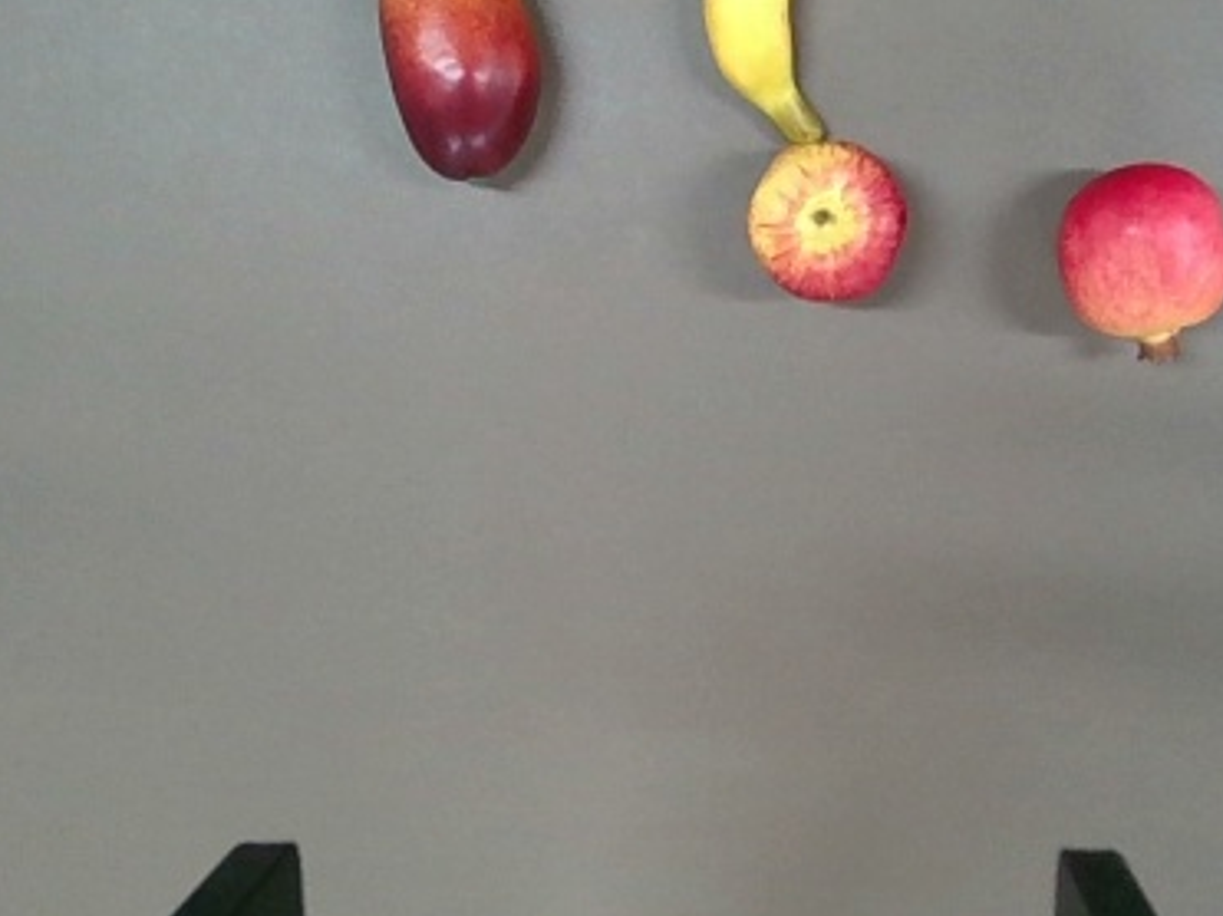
If only the right half of the picture were kept, would the apple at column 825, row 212 be cropped out?
No.

If I poke the apple on its left side, will it slide toward the centre of the photo?
No.

